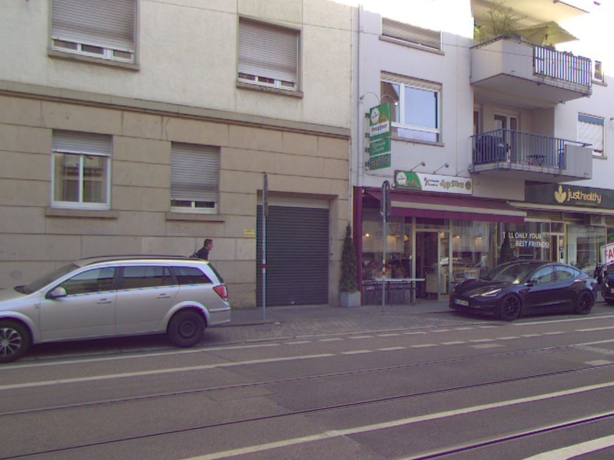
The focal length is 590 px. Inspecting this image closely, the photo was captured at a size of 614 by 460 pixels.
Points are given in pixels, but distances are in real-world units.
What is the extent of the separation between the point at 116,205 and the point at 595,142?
17572mm

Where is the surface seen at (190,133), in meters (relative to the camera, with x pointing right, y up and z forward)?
(-2.73, 2.22, 14.63)

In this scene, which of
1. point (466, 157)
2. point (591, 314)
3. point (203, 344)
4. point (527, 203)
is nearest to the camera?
point (203, 344)

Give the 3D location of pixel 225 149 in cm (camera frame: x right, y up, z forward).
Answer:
(-198, 190, 1505)

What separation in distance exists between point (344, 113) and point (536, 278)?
679 centimetres

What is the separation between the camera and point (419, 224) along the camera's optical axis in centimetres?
2012

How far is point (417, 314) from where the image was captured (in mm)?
13920

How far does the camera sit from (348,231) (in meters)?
16.6

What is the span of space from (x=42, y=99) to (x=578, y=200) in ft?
58.2

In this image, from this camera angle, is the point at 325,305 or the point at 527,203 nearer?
the point at 325,305

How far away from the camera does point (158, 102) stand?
1423 cm

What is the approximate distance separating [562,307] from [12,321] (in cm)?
1318

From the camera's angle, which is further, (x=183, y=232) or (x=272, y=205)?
(x=272, y=205)

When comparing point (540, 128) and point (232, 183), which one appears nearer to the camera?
point (232, 183)

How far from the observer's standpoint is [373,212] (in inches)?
708

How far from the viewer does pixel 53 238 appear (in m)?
13.3

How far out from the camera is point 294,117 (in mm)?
15865

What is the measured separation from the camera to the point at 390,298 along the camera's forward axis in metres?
16.9

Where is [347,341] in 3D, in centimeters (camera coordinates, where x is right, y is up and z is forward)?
(70, -184, 1009)

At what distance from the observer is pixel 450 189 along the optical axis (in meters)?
18.3

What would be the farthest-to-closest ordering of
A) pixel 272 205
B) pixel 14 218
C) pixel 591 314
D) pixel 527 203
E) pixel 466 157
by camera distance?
pixel 527 203 → pixel 466 157 → pixel 272 205 → pixel 591 314 → pixel 14 218

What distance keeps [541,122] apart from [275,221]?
36.8 ft

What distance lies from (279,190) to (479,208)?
20.6 ft
